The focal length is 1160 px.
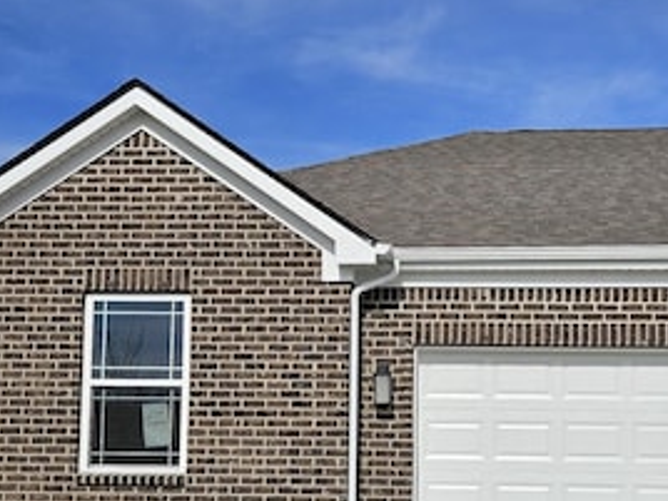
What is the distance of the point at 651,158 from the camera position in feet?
49.0

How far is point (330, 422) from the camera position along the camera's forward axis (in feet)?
35.8

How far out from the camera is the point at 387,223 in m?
12.2

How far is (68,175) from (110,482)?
3031 mm

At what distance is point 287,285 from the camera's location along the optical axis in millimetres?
11153

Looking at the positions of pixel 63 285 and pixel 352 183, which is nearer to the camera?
pixel 63 285

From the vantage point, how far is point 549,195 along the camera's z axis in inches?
521

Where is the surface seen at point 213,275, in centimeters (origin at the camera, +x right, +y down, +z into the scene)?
(-116, 24, 1127)

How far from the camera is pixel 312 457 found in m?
10.8

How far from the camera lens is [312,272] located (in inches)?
439

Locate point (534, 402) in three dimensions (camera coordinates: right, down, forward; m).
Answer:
(1.92, 1.46, 11.02)

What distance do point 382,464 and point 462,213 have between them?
309 cm

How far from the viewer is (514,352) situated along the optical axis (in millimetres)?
11119

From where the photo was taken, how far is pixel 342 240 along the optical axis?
10949 mm

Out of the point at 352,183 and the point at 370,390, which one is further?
the point at 352,183

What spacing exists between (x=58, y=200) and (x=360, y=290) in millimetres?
3117

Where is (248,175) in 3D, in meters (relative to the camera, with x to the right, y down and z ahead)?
(-0.82, -0.71, 11.24)

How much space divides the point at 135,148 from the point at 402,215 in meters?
2.92

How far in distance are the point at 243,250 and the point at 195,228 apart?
526 mm

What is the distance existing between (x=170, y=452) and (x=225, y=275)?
1.76 m
